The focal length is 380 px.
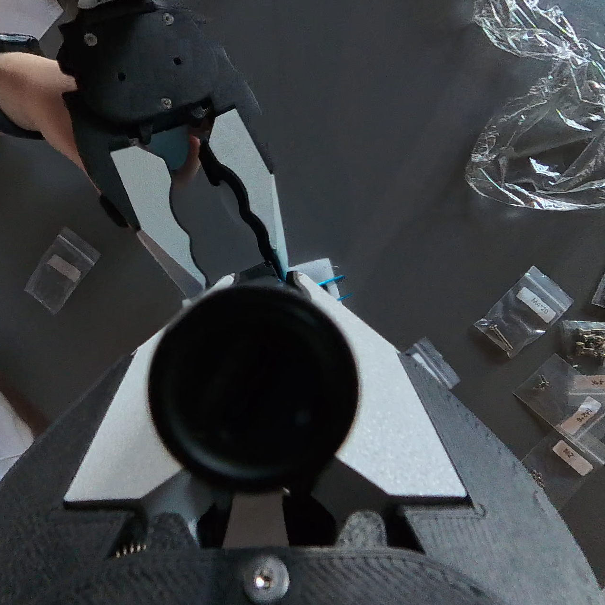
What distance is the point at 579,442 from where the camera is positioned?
0.954 ft

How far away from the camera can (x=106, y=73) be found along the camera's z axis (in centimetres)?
18.3

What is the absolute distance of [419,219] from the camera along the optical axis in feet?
0.998

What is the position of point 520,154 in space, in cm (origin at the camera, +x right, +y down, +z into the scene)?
(16.0, -10.9, 30.3)

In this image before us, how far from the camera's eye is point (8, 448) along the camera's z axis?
0.273m

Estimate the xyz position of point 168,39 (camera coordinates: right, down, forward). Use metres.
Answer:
(-0.069, -0.133, 0.194)

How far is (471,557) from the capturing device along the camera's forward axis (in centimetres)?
5.7

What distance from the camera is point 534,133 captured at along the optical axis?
302 mm

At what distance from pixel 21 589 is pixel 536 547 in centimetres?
7.4

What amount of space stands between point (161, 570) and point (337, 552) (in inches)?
0.94

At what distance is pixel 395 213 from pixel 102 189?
0.682ft

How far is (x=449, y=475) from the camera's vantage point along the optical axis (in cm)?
6.9

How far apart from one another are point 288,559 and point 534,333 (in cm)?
30.0

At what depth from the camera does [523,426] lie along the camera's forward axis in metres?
0.297

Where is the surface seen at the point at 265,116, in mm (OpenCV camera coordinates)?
(-31, -147, 307)

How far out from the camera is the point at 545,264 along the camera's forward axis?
30.3cm

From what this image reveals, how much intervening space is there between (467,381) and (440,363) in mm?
24
